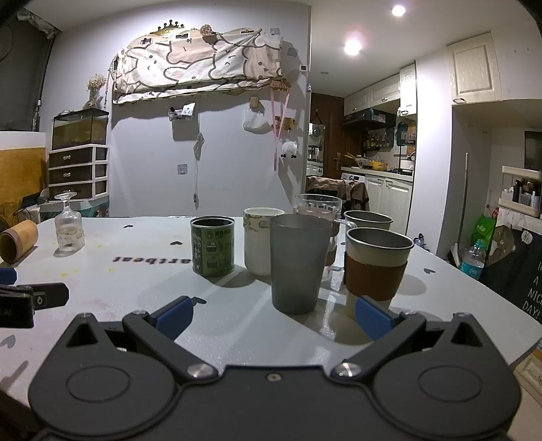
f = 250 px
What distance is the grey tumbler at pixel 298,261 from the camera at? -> Maybe 27.6 centimeters.
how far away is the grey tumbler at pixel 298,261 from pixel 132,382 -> roughly 23.8 centimeters
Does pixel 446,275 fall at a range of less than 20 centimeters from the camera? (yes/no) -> no
